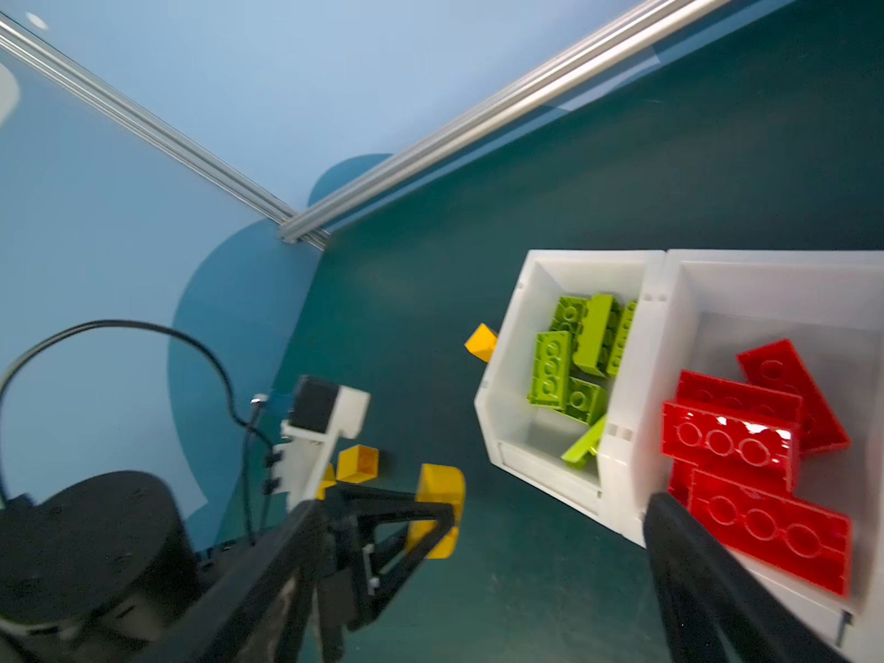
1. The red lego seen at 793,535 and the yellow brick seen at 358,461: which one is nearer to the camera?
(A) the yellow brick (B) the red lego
B
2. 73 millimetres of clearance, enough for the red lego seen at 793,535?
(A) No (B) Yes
B
